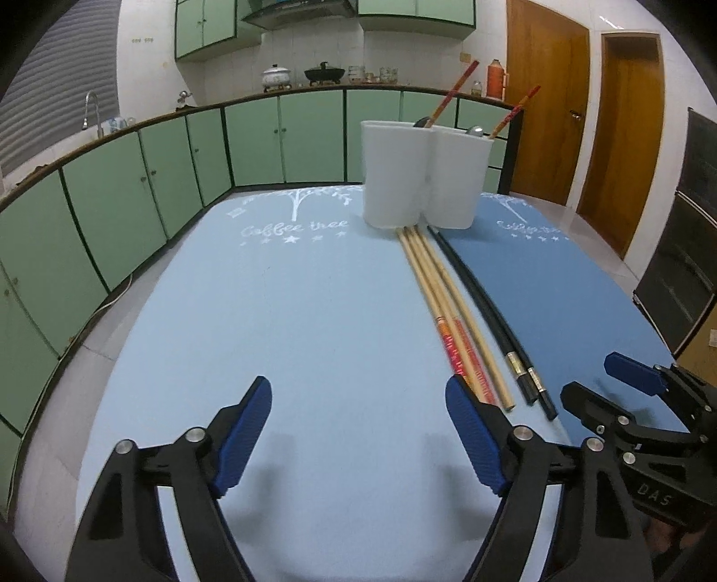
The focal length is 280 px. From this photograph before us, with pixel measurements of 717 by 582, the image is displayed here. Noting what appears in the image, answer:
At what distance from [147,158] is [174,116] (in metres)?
0.36

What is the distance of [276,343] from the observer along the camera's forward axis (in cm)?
18.9

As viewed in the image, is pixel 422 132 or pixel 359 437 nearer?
pixel 359 437

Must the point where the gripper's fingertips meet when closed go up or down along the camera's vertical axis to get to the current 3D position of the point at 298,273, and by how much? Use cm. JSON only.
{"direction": "up", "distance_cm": 6.4}

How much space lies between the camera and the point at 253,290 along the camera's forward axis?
23.2 centimetres

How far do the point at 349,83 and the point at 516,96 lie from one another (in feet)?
4.64

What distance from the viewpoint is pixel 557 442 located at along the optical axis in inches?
4.90

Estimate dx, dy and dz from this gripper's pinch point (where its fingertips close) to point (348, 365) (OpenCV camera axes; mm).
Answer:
(-6, 5, 45)

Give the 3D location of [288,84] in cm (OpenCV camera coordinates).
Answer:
(-54.4, -170.1, 156.8)

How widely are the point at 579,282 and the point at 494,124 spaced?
173.6cm

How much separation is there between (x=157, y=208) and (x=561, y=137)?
10.438 feet

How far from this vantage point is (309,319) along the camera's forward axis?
206mm

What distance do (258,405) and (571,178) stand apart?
10.023 ft

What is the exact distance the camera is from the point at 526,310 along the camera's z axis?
21.6 centimetres

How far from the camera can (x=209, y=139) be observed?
4.824 ft

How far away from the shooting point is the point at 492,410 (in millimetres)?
83

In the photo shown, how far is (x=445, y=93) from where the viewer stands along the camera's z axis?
129.7 cm

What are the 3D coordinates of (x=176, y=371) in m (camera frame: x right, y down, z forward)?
(-0.133, 0.049, 0.165)

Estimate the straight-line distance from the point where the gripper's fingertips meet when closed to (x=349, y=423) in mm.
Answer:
37

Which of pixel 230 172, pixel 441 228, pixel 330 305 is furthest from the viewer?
pixel 230 172

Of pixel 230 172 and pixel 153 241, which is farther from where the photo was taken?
pixel 230 172

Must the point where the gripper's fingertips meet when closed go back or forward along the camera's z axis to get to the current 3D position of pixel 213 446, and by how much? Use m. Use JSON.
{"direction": "back", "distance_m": 0.064}

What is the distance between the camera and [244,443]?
7.9 cm

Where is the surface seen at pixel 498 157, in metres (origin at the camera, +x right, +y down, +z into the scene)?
(0.961, -1.013, 1.522)

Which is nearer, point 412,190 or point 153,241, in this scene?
point 412,190

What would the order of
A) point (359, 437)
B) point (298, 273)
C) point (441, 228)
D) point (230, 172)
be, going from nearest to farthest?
point (359, 437)
point (298, 273)
point (441, 228)
point (230, 172)

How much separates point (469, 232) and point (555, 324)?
167 millimetres
